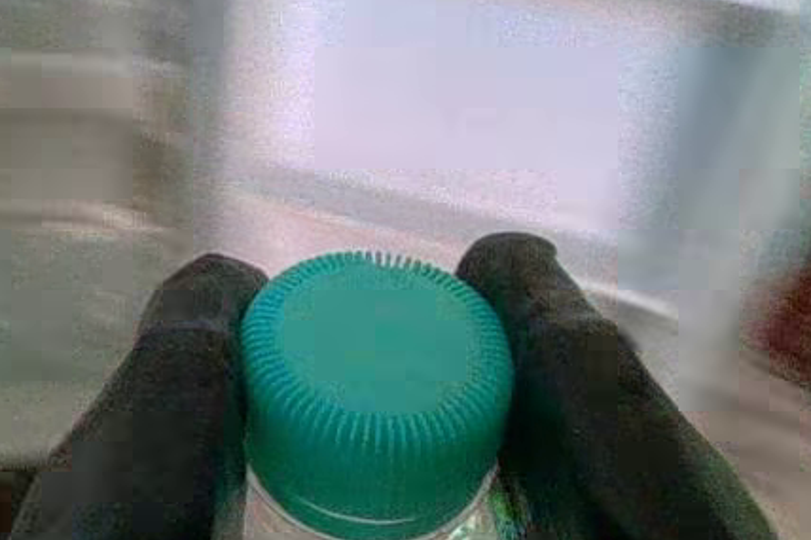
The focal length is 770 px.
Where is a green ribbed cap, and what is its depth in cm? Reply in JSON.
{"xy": [376, 355], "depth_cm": 7.9}
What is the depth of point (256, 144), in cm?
60.3
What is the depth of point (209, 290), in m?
0.086
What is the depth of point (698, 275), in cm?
50.2
